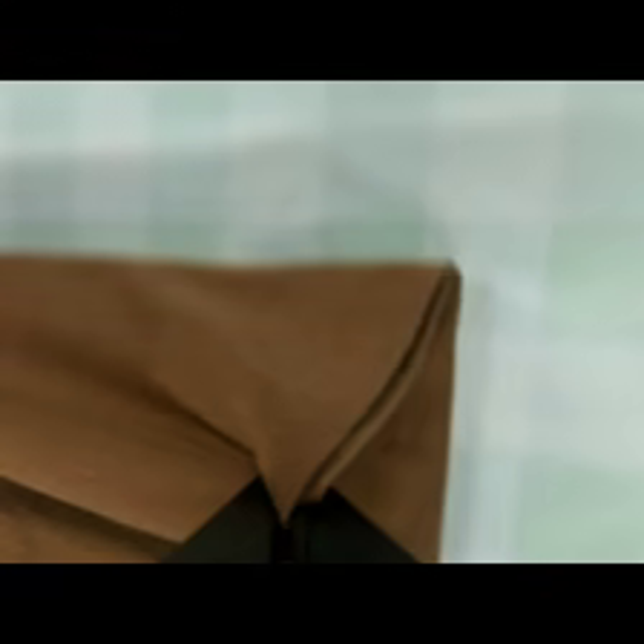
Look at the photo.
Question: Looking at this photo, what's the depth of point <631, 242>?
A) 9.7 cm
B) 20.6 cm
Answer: B) 20.6 cm

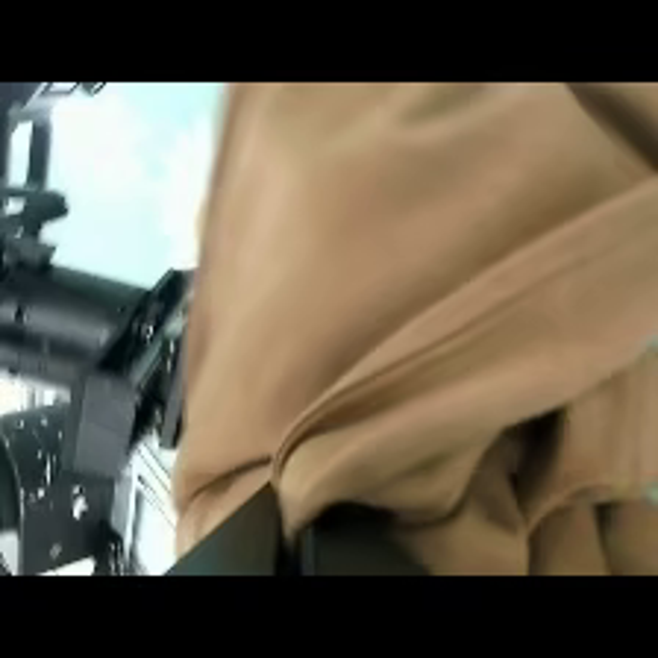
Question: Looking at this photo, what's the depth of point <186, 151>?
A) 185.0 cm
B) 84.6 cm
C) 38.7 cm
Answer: C) 38.7 cm

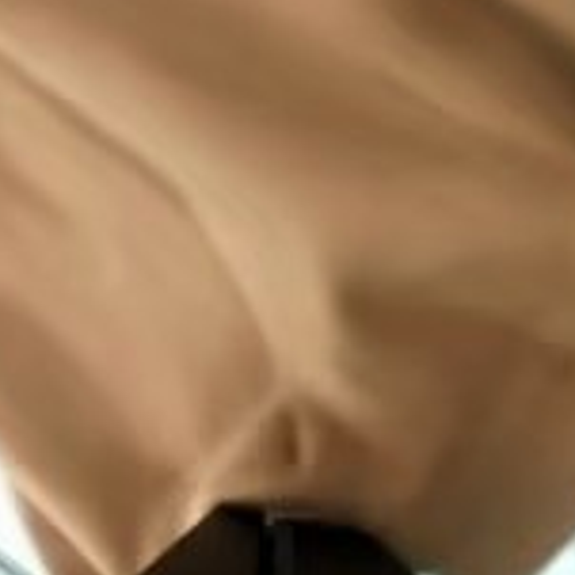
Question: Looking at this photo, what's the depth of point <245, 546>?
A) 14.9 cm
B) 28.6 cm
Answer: A) 14.9 cm

